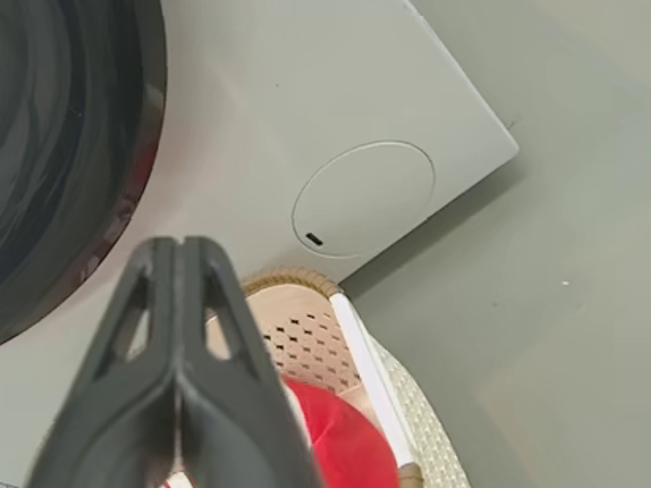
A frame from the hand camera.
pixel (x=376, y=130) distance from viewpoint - 0.555m
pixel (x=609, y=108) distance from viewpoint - 0.632m
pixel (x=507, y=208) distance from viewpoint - 0.641m
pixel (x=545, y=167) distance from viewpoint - 0.641m
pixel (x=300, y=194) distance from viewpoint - 0.567m
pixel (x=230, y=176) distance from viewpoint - 0.535m
